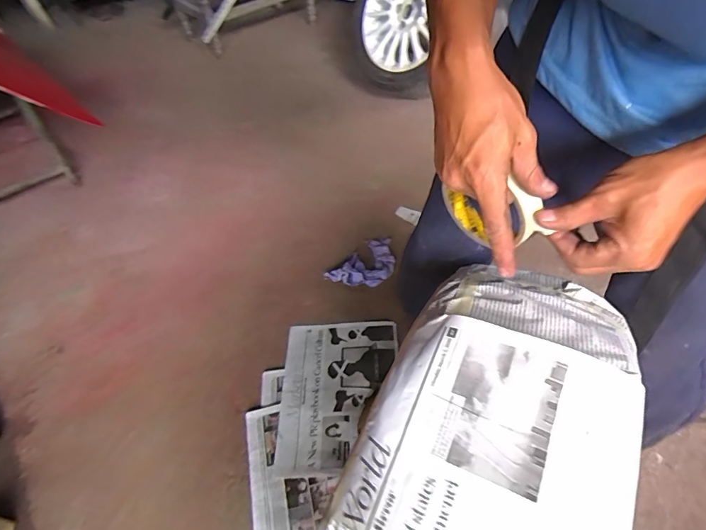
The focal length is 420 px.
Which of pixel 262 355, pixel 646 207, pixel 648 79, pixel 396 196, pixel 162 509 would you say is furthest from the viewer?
pixel 396 196

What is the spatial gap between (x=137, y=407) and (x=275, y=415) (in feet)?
1.110

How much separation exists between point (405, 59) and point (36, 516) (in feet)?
6.176

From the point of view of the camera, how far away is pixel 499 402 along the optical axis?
31.1 cm

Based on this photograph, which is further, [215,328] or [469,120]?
[215,328]

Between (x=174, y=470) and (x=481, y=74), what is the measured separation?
96.9 centimetres

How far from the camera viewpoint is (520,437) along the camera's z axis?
29.7cm

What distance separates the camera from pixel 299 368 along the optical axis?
104.3 centimetres

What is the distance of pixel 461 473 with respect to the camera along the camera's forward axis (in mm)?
294

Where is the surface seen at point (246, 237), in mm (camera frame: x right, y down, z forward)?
(-364, -96, 1450)

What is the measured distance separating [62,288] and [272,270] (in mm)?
652

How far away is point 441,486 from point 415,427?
0.043 m

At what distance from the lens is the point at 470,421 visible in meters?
0.308

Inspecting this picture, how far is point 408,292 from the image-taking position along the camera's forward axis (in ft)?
1.870

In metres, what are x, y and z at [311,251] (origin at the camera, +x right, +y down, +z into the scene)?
(-0.132, -0.042, 1.348)

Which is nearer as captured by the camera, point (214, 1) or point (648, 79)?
point (648, 79)

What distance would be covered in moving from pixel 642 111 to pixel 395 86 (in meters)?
1.618

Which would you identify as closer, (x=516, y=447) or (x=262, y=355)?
(x=516, y=447)

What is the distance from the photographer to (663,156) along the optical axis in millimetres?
271

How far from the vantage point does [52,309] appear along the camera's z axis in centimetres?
126.9

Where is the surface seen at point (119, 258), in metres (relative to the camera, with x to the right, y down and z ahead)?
(-0.772, -0.019, 1.408)

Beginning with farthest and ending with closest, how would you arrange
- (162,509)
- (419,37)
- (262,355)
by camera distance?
(419,37), (262,355), (162,509)

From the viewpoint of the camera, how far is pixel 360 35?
194.5 centimetres
